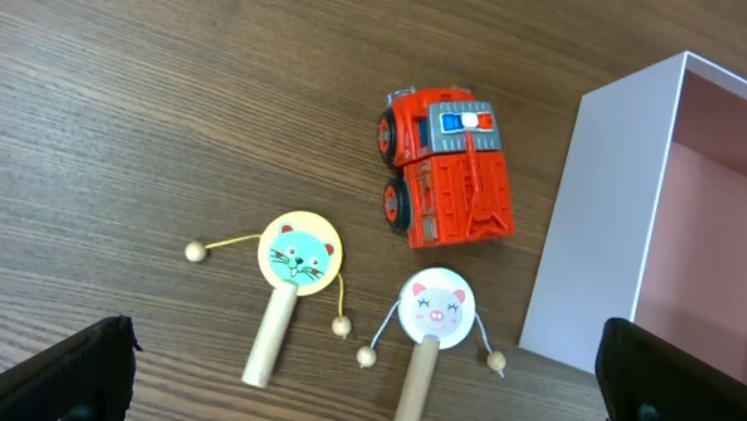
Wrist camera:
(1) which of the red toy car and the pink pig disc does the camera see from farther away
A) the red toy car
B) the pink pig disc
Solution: B) the pink pig disc
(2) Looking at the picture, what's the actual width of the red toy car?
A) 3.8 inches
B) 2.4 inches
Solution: B) 2.4 inches
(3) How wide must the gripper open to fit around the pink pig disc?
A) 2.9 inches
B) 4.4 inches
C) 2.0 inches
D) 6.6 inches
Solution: C) 2.0 inches
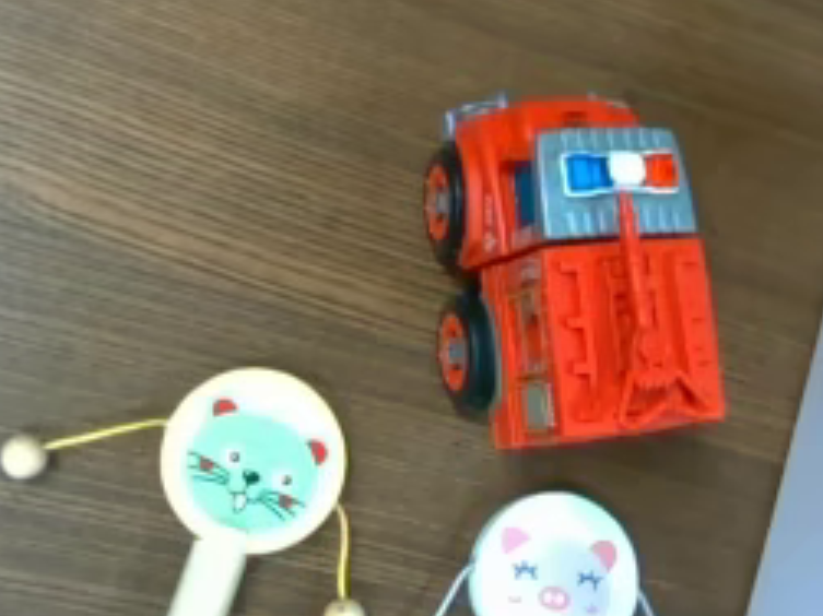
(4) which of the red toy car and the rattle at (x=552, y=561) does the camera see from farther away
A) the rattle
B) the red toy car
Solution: A) the rattle
